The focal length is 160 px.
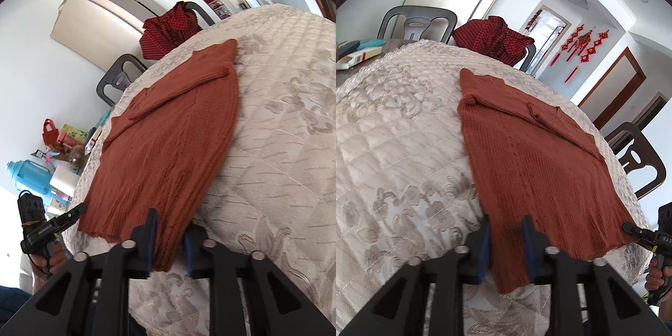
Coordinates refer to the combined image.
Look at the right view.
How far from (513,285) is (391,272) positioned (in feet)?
0.277

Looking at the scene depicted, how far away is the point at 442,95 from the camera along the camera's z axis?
0.209m

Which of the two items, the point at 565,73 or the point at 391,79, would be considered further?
the point at 565,73

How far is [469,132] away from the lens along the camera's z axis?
0.170 m

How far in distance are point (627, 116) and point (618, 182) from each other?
2790 mm

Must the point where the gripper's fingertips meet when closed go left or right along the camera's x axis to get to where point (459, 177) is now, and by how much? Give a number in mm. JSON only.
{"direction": "left", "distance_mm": 41}

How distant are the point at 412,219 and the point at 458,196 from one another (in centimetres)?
4.3

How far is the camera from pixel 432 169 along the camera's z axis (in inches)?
5.06

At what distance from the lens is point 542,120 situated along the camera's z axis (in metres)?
0.263

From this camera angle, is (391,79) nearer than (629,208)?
Yes

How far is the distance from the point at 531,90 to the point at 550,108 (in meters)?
0.119

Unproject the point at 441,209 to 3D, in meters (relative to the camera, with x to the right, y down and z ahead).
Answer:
(-0.047, 0.031, 0.110)

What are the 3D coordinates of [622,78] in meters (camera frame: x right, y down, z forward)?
(2.055, -1.608, 1.870)

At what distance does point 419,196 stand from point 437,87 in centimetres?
19.0

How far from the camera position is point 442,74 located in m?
0.255

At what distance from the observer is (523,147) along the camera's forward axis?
19.2 centimetres

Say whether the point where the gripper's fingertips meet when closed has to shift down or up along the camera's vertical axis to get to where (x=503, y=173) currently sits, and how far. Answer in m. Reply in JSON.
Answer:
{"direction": "up", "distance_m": 0.037}

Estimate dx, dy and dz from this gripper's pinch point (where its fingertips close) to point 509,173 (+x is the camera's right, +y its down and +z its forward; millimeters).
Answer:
(4, -38, 30)

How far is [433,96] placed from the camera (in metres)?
0.196

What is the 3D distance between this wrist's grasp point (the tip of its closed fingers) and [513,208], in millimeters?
12

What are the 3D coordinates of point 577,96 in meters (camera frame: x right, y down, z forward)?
(1.104, -1.104, 2.071)

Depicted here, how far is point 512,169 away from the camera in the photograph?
0.163m

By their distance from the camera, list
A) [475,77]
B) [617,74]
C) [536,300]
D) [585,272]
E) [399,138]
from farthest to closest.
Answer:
[617,74]
[475,77]
[399,138]
[536,300]
[585,272]

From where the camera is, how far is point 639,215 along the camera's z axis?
12.23 inches

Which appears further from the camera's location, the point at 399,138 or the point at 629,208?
the point at 629,208

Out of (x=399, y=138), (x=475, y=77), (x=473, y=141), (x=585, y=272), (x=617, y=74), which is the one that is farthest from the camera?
(x=617, y=74)

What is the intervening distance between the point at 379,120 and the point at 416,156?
69 mm
